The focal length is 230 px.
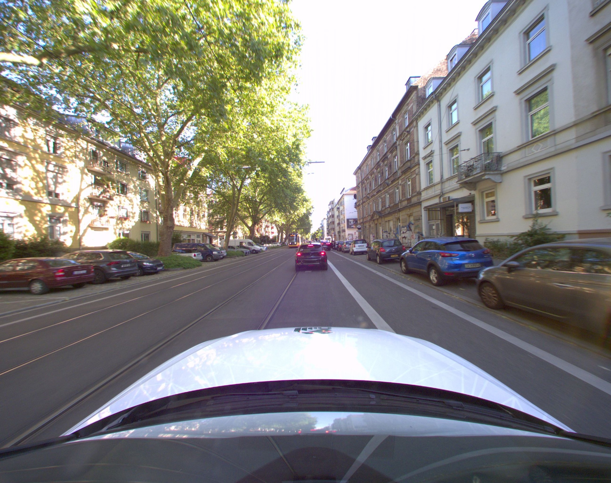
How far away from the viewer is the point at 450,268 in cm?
703

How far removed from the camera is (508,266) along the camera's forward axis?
456cm

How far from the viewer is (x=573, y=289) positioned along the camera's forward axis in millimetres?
3445

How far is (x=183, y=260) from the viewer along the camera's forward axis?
57.1 ft

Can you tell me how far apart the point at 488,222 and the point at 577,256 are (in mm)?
11813

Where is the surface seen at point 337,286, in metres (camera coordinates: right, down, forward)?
(0.91, 1.51, 7.61)

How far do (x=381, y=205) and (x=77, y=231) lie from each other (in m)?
34.8

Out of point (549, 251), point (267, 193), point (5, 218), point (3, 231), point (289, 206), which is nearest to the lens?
point (549, 251)

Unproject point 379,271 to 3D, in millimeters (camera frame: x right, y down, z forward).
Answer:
(3452, 1500, 11252)

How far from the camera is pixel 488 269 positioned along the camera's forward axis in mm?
5113

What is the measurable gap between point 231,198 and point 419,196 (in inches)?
997

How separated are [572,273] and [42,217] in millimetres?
29918

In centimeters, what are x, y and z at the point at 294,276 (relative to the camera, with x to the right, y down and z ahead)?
(-66, 156, 985)

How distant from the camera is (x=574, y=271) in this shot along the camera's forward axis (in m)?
3.54

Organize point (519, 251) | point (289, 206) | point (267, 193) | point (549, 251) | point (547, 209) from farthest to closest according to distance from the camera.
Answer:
point (289, 206) → point (267, 193) → point (547, 209) → point (519, 251) → point (549, 251)

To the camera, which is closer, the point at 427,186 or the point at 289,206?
the point at 427,186

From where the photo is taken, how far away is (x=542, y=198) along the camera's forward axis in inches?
478

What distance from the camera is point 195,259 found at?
1866 centimetres

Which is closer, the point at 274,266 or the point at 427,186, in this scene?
the point at 274,266

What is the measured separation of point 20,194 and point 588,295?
29.6 meters

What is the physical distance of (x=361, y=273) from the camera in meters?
10.5

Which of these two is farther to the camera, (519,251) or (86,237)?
(86,237)

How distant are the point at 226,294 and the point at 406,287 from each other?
223 inches
